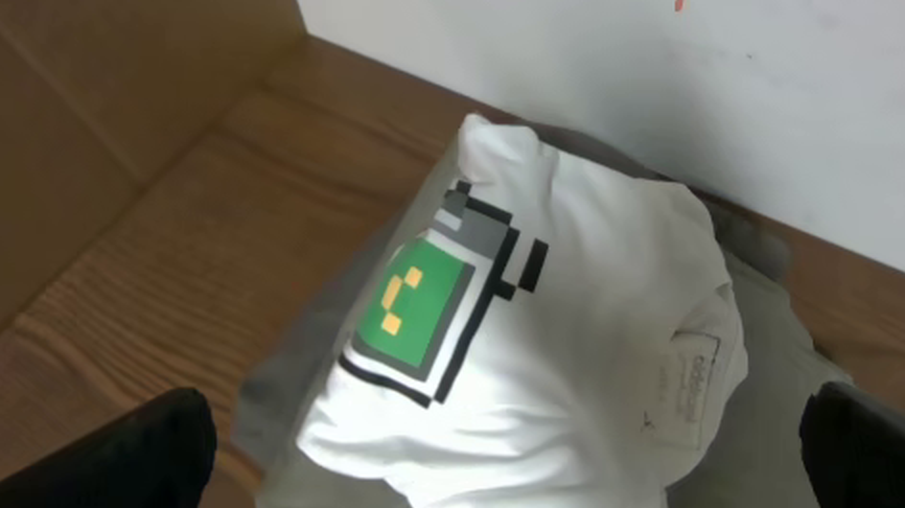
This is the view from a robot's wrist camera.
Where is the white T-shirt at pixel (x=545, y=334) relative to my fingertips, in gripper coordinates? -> Right: 0.7in, down: 5.0in, forward: 7.1in.
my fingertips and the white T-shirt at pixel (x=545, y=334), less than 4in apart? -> No.
